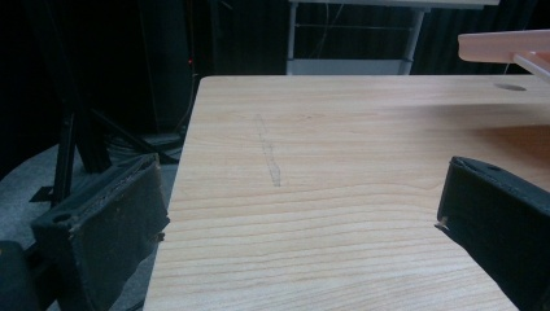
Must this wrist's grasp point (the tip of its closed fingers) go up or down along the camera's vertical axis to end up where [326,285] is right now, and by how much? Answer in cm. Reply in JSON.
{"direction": "down", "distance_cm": 6.1}

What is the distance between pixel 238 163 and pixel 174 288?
11.9 cm

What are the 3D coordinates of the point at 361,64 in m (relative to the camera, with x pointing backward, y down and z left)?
(-1.281, -0.419, -0.392)

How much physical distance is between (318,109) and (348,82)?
5.31 inches

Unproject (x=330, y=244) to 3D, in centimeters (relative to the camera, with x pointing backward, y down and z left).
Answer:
(-17.2, 5.4, -3.3)

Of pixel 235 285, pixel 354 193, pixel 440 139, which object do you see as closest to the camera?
pixel 235 285

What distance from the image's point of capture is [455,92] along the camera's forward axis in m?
0.428

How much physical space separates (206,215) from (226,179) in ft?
0.135

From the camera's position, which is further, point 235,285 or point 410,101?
point 410,101

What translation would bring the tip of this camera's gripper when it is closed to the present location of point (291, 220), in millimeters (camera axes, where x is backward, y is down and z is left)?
(-74, 36, -1)

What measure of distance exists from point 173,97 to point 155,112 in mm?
109

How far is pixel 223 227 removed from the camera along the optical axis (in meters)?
0.181

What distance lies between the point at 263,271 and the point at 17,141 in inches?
53.68

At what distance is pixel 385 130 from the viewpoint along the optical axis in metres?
0.308

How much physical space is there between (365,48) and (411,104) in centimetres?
110.8

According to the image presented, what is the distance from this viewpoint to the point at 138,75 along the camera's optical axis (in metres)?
1.182

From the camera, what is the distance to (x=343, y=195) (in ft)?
0.698

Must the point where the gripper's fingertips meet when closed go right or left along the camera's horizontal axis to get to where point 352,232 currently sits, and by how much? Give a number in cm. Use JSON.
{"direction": "right", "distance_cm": 4.0}

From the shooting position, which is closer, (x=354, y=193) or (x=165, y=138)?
(x=354, y=193)

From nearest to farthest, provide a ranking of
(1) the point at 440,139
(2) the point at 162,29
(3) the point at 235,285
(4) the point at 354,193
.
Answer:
(3) the point at 235,285
(4) the point at 354,193
(1) the point at 440,139
(2) the point at 162,29

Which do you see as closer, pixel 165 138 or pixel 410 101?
pixel 410 101

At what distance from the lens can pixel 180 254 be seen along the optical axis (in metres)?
0.161

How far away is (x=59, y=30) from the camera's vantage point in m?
0.738

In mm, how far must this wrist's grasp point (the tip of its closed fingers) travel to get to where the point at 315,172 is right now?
125

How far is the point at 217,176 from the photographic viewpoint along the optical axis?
22.7cm

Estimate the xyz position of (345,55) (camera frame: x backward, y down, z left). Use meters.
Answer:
(-1.364, -0.490, -0.342)

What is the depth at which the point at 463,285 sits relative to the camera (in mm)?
150
